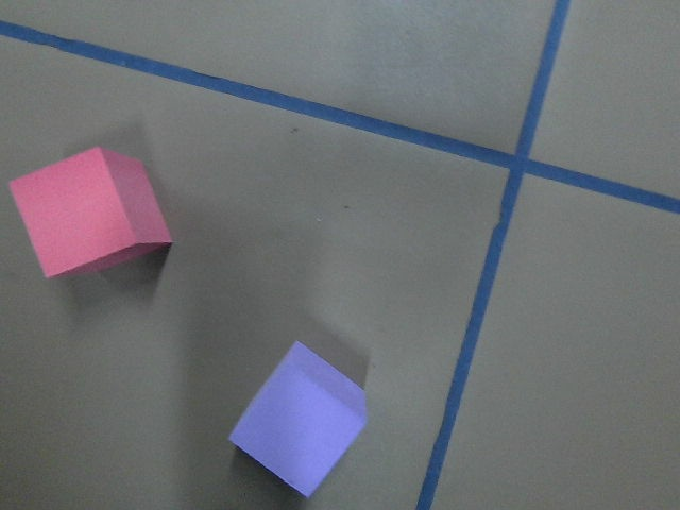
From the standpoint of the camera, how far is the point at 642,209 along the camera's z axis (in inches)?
13.63

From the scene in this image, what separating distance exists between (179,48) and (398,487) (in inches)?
13.88

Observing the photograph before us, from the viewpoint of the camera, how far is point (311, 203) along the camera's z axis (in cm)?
35.0

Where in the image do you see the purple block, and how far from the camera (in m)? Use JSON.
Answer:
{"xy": [301, 431], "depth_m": 0.289}

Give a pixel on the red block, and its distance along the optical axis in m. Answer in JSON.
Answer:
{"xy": [89, 211], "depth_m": 0.292}

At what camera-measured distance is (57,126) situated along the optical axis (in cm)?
35.2

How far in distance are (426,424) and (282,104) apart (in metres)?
0.251

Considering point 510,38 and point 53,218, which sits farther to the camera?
point 510,38

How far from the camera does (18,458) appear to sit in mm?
361

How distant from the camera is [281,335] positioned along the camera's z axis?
355 millimetres

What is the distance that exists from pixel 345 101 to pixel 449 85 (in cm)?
7.4

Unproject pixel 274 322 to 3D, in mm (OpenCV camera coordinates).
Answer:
(-48, 50, 354)

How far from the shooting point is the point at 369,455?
35.7 cm

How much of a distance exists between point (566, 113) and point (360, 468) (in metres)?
0.293

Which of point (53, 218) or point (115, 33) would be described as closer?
point (53, 218)

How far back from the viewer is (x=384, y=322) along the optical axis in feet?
1.157

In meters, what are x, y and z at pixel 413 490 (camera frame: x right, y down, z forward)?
(0.053, 0.172, 0.357)

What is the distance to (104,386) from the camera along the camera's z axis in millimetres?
358

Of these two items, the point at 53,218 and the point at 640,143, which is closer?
the point at 53,218
